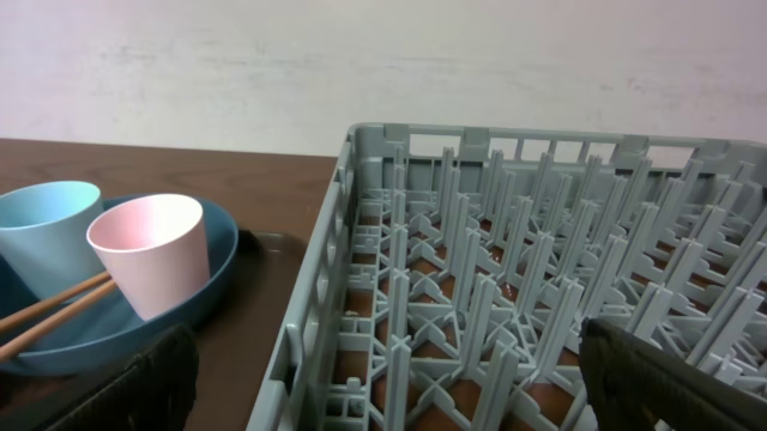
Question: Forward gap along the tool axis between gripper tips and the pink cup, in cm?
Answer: 20.2 centimeters

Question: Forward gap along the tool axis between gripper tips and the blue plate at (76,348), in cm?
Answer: 10.4 centimeters

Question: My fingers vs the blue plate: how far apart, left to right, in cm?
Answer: 18.4 centimeters to the left

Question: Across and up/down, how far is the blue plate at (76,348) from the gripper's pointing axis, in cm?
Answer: 18.4 centimeters to the left; 10.0 centimeters down

